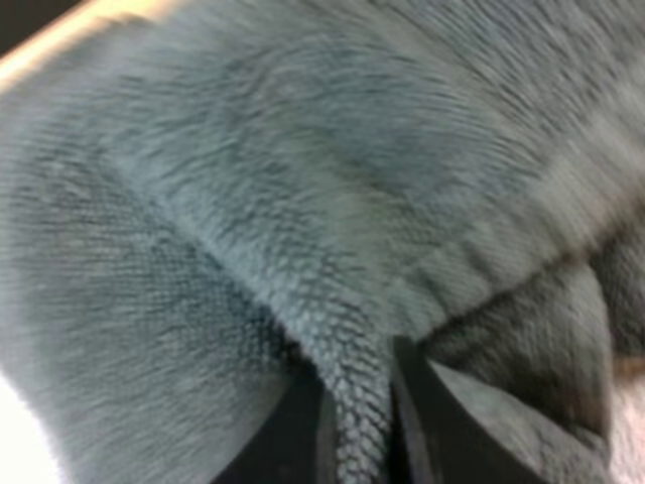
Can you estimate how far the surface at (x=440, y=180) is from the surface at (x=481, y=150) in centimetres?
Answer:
approx 1.3 cm
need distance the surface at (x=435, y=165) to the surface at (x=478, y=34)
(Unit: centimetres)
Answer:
Somewhere around 3.9 cm.
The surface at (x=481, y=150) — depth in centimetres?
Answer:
Looks like 15.6 cm.
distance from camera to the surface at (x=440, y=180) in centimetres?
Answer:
Somewhere near 15.3 cm.
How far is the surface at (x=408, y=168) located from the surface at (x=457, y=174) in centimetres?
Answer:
Roughly 1.2 cm.
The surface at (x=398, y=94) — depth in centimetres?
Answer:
Somewhere near 15.2 cm.
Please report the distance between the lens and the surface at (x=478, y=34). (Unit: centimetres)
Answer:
Maybe 16.2 cm.
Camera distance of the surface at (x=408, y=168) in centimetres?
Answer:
It's 15.3 cm away.
